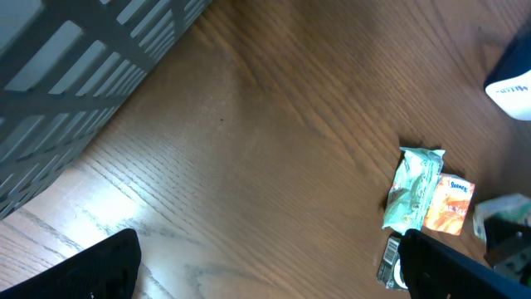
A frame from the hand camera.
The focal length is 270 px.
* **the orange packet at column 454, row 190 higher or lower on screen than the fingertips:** higher
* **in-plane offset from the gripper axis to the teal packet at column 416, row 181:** 18.4 centimetres to the right and 10.8 centimetres down
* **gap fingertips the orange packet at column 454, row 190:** 35.3 centimetres
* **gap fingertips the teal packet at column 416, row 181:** 30.0 centimetres
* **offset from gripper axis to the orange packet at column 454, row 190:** 24.4 centimetres to the right and 12.9 centimetres down
